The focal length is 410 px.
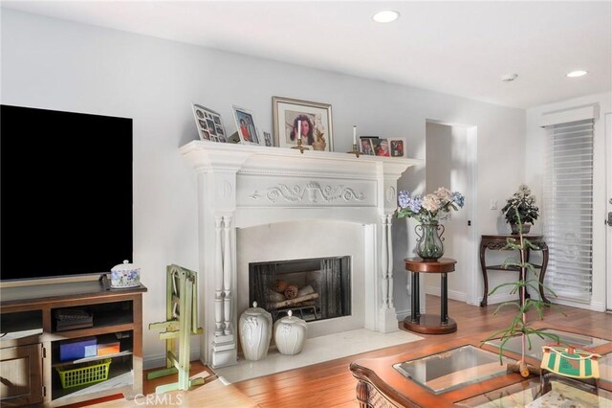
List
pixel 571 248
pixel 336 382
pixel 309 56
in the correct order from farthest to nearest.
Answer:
pixel 571 248
pixel 309 56
pixel 336 382

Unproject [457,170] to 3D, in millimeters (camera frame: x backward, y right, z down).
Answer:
(-4980, 1826, -397)

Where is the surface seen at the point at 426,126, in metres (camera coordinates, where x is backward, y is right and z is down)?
(-5.37, 1.57, -1.00)

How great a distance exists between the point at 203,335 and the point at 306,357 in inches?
30.4

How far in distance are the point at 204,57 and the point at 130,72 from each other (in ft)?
1.80

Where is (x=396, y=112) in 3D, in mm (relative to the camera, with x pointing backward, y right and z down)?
(-4066, 889, -898)

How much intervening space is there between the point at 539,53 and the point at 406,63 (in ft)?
3.29

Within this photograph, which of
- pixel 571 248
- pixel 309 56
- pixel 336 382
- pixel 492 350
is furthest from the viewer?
pixel 571 248

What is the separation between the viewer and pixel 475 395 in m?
1.52

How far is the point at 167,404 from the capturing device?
91.0 inches

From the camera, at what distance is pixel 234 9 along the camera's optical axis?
2490mm

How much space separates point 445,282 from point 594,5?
7.70ft

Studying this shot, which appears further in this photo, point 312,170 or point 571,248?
point 571,248

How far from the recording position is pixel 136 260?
112 inches

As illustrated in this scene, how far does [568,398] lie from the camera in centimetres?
150

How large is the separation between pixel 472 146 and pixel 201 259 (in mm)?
3378

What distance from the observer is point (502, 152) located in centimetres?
493

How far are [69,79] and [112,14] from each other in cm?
49

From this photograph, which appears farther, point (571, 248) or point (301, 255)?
point (571, 248)

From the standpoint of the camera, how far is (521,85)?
4098 mm

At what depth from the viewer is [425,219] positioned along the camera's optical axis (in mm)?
3707

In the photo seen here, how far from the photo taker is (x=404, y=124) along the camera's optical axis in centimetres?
412
